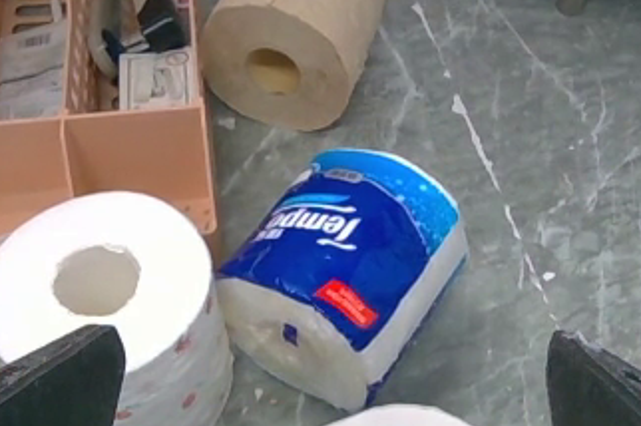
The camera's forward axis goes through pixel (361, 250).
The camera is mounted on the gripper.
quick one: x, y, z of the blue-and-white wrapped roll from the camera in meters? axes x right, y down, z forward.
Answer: -0.007, 0.008, 0.392
